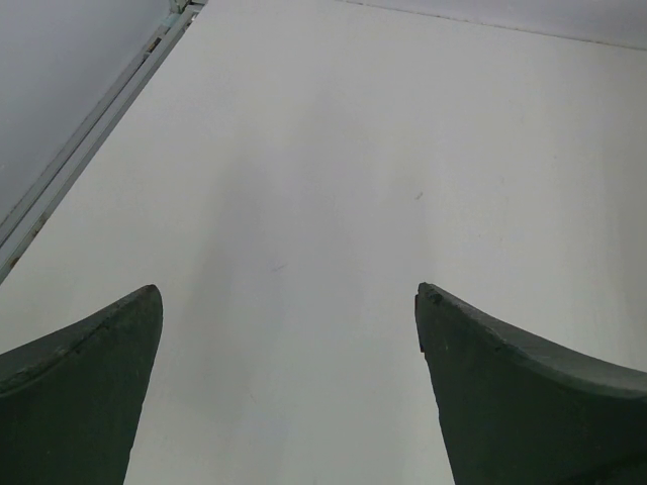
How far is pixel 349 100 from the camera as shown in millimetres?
376

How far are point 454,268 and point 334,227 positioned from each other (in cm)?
8.3

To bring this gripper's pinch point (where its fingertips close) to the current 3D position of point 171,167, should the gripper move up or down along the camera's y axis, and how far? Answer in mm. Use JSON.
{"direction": "up", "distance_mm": 75}

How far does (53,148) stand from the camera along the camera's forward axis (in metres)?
0.35

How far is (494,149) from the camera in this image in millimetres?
353

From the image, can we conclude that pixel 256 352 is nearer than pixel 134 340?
No

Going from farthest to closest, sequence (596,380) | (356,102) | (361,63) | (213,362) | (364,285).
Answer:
(361,63), (356,102), (364,285), (213,362), (596,380)

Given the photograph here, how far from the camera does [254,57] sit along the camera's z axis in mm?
403

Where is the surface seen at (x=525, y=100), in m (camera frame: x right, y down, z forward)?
(0.175, -0.124, 0.392)

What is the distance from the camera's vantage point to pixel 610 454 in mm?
65

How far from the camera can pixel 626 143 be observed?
0.37 m

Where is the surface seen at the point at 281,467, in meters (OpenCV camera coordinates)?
(-0.021, 0.111, 0.212)

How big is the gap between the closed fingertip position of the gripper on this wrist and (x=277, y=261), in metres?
0.13

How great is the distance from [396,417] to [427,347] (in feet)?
0.35

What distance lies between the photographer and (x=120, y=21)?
0.40 metres

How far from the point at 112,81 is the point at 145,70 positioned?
0.03 metres

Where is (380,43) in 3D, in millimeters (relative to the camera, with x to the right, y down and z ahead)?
(55, -193, 427)

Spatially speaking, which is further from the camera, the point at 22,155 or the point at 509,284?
the point at 22,155

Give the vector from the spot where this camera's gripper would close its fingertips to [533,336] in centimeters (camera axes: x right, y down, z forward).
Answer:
(6.0, 0.3, -4.7)

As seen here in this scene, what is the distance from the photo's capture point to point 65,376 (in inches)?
3.12

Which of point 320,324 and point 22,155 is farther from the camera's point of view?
point 22,155

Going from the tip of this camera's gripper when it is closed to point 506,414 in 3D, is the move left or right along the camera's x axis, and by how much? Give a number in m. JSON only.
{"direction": "right", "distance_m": 0.050}

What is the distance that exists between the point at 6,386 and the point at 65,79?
0.37 metres

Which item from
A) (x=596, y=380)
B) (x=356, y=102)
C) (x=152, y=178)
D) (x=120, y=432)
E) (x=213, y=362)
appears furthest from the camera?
(x=356, y=102)

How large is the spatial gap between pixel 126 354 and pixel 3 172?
29.1cm

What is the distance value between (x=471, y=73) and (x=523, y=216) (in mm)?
167

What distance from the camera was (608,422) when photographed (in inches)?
2.54
